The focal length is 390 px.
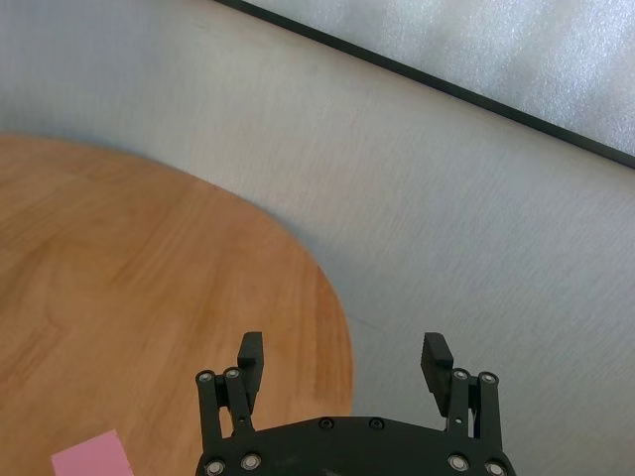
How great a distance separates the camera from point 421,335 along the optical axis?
605mm

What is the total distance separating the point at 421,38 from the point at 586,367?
503mm

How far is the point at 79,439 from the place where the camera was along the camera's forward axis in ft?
0.761

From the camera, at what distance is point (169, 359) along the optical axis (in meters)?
0.302

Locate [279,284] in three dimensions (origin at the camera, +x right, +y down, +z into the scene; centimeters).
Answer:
(-4.2, 4.8, 43.3)

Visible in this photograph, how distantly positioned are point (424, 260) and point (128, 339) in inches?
15.48

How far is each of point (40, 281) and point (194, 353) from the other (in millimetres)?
145

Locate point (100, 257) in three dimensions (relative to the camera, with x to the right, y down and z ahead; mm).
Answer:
(-208, 16, 374)

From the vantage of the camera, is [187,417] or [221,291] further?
[221,291]

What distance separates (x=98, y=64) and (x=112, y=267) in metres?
0.367

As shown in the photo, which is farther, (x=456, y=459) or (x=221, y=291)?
(x=221, y=291)

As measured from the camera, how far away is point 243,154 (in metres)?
0.563

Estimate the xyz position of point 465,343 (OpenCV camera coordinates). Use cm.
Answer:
(22.4, 15.7, 59.0)

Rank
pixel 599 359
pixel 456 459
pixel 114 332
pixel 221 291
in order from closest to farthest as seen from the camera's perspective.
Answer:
1. pixel 456 459
2. pixel 114 332
3. pixel 221 291
4. pixel 599 359

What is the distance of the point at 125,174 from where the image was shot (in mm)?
532

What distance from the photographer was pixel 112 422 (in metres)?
0.247

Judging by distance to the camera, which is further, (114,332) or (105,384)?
(114,332)

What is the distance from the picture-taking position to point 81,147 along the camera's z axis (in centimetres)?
55.3

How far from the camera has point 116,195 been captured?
1.567 feet

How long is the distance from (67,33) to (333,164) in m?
0.430

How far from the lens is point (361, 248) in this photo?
574 mm

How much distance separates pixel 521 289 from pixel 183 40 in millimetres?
569

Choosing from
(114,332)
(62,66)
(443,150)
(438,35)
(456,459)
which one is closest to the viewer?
(456,459)
